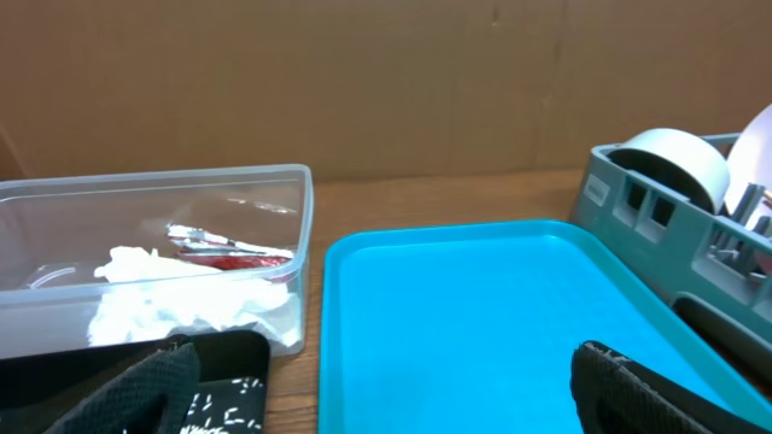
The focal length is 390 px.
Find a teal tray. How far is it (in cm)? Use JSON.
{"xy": [465, 306], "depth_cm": 36.8}
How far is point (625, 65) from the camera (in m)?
0.579
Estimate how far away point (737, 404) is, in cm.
27.6
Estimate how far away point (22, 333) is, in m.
0.258
